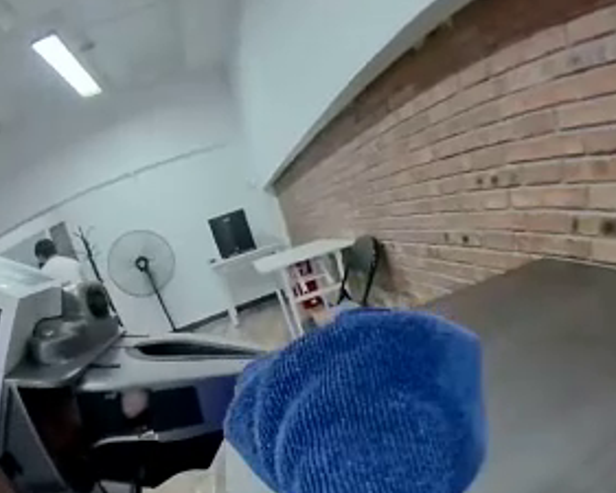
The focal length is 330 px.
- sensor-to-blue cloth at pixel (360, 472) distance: 0.07 metres
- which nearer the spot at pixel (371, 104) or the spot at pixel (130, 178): the spot at pixel (371, 104)
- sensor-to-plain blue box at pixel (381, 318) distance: not in the image
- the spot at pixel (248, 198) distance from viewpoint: 4.26 metres
